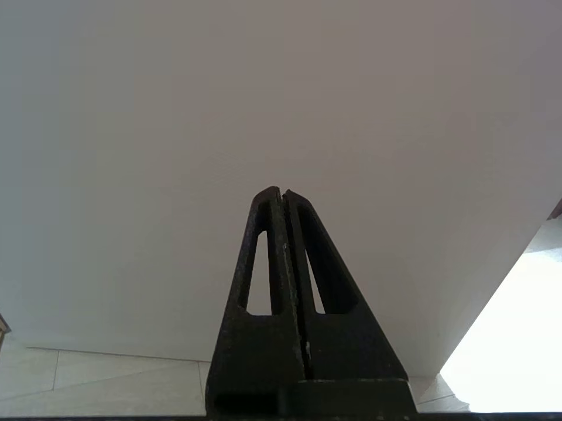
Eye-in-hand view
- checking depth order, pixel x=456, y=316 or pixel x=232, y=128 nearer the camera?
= pixel x=232, y=128
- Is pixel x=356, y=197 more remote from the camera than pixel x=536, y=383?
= no
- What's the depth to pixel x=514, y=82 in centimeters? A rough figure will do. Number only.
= 44
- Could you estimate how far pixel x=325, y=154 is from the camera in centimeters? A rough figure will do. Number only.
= 49
